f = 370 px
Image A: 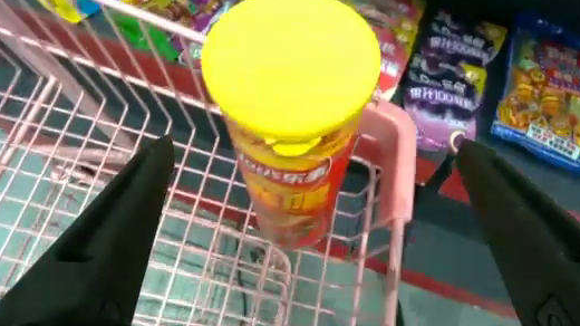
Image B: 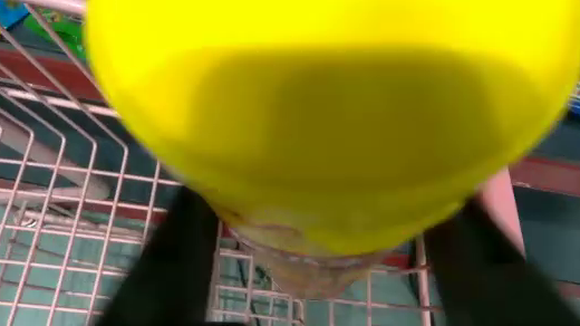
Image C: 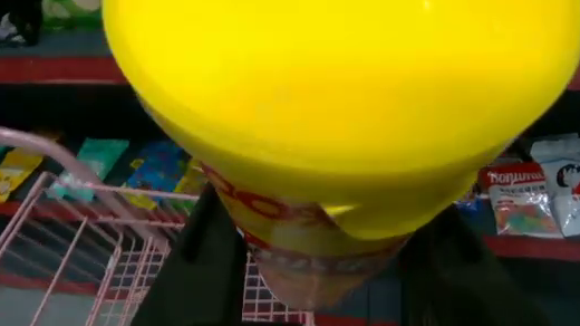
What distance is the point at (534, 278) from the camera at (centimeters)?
106.5 centimetres
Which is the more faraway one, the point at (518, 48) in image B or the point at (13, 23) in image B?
the point at (13, 23) in image B
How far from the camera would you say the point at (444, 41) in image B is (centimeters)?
4.1 centimetres
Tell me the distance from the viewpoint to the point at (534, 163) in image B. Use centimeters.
40.5 centimetres
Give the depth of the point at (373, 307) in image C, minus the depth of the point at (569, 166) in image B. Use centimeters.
64.8 centimetres
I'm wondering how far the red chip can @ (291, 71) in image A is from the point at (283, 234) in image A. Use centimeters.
14.8 centimetres
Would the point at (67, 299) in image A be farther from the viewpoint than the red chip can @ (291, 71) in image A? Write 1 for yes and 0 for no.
0
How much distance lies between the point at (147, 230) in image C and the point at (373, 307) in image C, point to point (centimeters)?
69.3 centimetres
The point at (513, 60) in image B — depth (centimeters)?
4.1 centimetres
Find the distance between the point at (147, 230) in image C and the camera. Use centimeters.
70.5 centimetres
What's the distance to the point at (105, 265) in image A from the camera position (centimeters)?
8.0 centimetres
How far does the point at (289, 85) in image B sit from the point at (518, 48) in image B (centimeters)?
2.7 centimetres
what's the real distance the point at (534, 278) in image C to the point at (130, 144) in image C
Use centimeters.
123.9 centimetres
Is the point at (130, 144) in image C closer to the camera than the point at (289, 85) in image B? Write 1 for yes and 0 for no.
0
